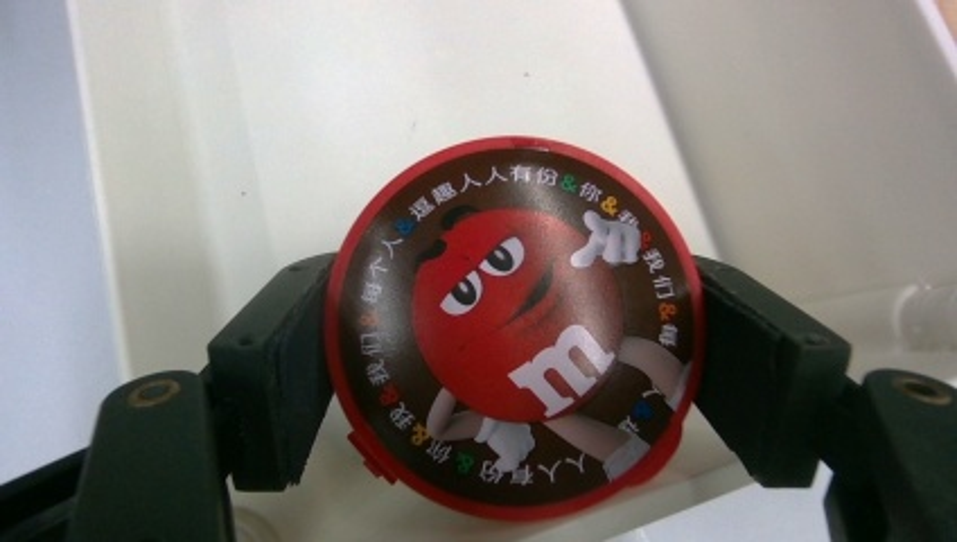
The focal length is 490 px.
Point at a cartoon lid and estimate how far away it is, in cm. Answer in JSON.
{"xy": [513, 310], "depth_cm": 7.1}
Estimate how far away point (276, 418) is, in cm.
6.7
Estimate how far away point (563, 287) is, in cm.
7.2
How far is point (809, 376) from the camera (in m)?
0.07
